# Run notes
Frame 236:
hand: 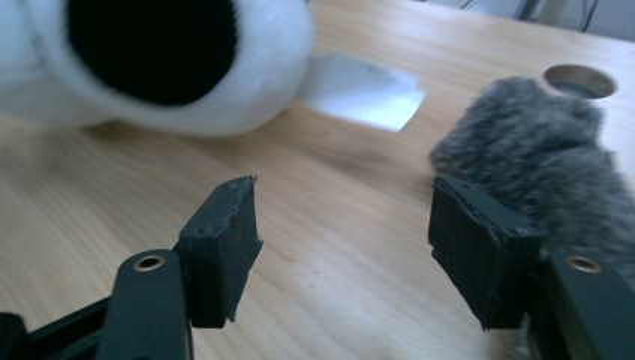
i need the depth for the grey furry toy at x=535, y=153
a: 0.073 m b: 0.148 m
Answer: b
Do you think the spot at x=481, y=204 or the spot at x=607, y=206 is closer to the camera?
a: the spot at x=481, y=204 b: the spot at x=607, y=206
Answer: a
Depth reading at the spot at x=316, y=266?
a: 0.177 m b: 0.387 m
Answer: a
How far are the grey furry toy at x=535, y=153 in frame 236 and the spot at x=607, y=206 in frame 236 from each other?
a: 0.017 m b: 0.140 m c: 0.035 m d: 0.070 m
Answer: c
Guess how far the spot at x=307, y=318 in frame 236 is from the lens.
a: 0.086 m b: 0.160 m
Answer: b
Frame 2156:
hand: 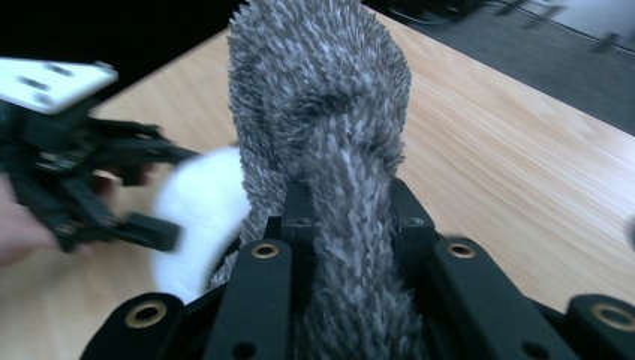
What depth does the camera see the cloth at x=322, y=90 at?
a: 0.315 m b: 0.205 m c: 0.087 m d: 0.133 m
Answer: c
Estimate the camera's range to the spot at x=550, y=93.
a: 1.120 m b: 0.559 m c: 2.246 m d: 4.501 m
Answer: a
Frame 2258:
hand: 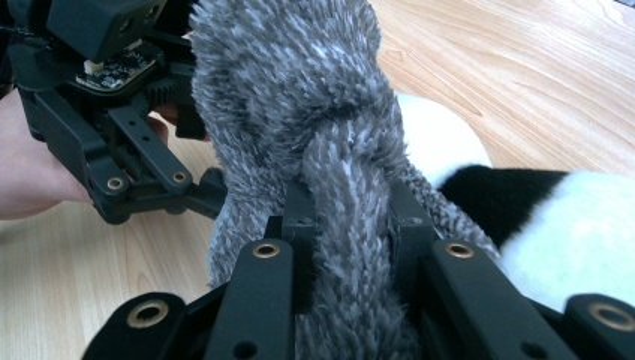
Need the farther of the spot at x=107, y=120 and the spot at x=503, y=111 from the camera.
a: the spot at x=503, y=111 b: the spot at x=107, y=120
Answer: a
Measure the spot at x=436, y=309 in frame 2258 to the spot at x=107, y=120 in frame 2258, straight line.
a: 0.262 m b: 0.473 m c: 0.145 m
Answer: c
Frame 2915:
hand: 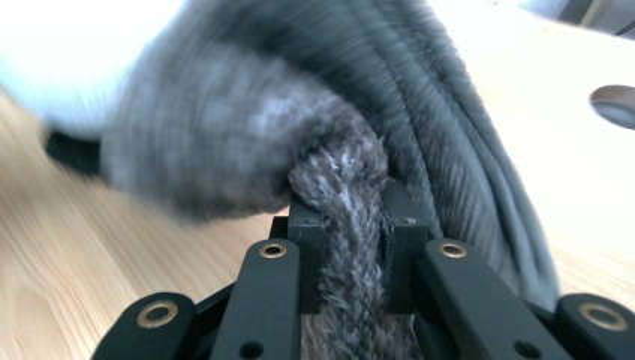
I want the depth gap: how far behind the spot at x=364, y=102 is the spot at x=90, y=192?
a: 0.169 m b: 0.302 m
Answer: a
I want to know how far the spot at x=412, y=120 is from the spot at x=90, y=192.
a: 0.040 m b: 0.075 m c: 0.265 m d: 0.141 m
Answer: c
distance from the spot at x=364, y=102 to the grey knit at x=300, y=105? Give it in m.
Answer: 0.018 m
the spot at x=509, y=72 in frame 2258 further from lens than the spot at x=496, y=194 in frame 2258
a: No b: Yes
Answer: b
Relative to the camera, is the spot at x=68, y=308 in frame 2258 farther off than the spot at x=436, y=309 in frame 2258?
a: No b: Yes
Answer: b
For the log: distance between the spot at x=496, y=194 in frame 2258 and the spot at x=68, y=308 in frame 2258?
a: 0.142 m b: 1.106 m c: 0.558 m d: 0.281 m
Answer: d
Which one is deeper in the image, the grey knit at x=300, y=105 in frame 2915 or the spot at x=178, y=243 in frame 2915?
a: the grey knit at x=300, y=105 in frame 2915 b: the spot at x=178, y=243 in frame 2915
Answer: b
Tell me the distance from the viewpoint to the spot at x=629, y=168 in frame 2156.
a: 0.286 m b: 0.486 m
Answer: a
